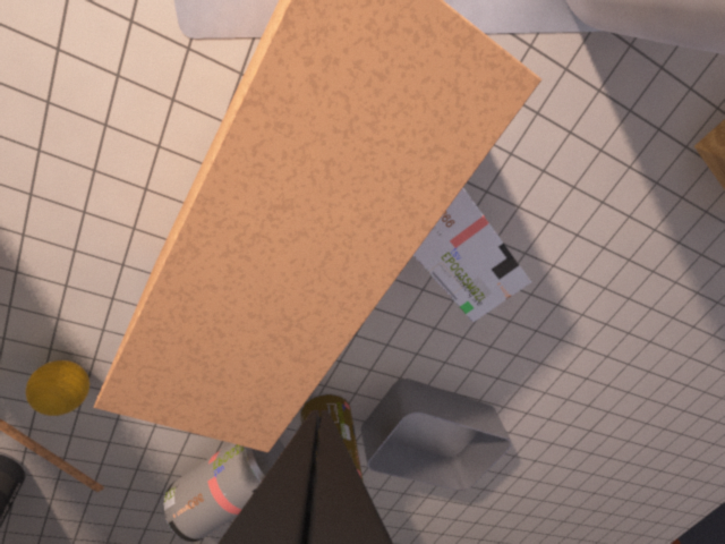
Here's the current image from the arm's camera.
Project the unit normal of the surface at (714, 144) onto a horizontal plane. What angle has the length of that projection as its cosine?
Approx. 0 deg.
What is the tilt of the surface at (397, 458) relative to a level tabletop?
Approx. 90 deg.
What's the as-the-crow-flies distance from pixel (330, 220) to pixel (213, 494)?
Approx. 366 mm.
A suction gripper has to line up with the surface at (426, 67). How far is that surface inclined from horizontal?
Approx. 0 deg.
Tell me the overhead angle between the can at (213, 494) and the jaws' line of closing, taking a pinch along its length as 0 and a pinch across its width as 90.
Approx. 37 deg.
